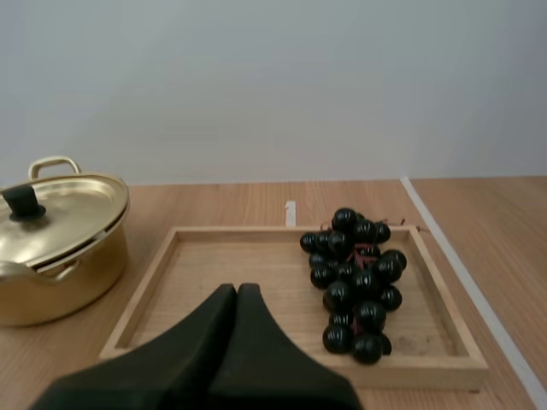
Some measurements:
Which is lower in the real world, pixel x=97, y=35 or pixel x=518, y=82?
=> The one that's lower is pixel x=518, y=82.
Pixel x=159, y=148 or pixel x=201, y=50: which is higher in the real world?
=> Of pixel x=159, y=148 and pixel x=201, y=50, pixel x=201, y=50 is higher.
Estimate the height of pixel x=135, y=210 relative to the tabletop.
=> Measured up from the tabletop, pixel x=135, y=210 is at 0mm.
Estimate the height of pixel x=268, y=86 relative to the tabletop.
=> Measured up from the tabletop, pixel x=268, y=86 is at 140mm.
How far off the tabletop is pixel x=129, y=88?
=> Measured up from the tabletop, pixel x=129, y=88 is at 145mm.
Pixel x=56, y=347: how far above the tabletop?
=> Pixel x=56, y=347 is 0mm above the tabletop.
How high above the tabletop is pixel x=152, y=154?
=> Relative to the tabletop, the height of pixel x=152, y=154 is 50mm.
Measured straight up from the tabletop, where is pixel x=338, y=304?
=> Measured up from the tabletop, pixel x=338, y=304 is at 39mm.
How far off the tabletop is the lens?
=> The lens's height over the tabletop is 229mm.
